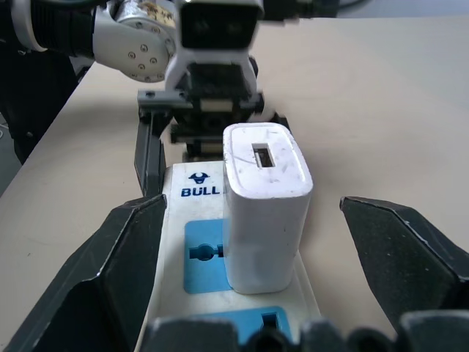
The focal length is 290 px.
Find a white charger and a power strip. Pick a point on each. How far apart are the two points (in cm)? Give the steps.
White charger: at (265, 213), depth ~ 8.3 cm
Power strip: at (219, 294), depth ~ 10.4 cm
Difference in the image plane ~ 3.5 cm
Depth difference = 10.4 - 8.3 = 2.1 cm
Distance = sqrt(difference in the image plane**2 + depth difference**2) = sqrt(3.5**2 + 2.1**2) = 4.1 cm
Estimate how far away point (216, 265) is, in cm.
11.3
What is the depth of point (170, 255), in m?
0.116
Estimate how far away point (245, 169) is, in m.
0.092
